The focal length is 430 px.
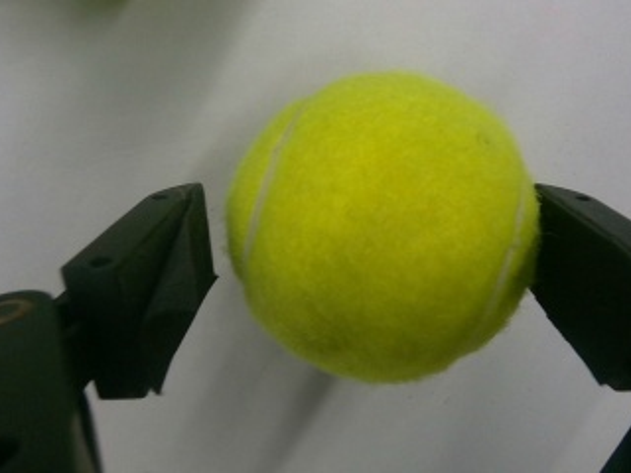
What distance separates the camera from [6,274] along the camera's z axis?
0.428 ft

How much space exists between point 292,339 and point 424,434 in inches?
3.63

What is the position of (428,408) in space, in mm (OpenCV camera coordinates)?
(40, 60, 146)

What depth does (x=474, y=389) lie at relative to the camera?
0.479ft

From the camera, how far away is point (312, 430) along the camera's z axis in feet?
0.476

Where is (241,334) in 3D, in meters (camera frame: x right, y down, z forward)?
(-0.023, 0.031, 0.138)

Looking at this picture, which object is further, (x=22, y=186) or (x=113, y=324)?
(x=22, y=186)

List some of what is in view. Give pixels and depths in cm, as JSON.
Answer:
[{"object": "held ball", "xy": [383, 227], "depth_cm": 7.3}]

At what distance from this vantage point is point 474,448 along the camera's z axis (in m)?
0.150

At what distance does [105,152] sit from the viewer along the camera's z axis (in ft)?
0.412

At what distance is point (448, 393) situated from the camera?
0.146 metres

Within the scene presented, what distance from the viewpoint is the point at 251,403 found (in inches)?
5.60

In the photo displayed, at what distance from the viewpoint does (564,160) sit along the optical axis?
0.133 meters

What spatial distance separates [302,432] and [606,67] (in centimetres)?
15.5

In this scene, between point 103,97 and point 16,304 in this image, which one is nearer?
point 16,304

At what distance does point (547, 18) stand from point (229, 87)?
0.098 meters

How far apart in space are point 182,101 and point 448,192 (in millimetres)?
85
